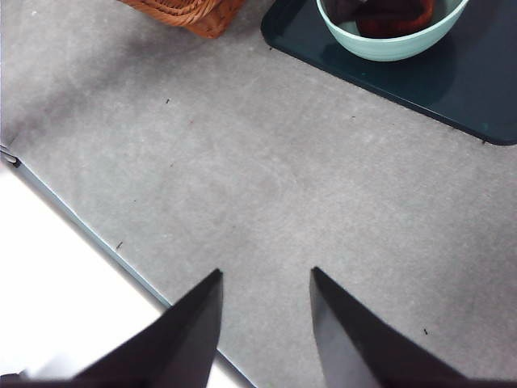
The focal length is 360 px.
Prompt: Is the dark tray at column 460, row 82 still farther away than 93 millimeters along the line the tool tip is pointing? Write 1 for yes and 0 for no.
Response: 1

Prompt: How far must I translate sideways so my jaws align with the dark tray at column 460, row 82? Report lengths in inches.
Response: 6.2 inches to the right

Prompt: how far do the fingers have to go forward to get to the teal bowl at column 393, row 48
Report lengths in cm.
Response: 18.7 centimeters

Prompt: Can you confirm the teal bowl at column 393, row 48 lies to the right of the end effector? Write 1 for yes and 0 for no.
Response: 1

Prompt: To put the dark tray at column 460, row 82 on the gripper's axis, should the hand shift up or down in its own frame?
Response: up

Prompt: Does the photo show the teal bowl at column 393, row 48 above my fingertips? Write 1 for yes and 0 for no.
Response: 1

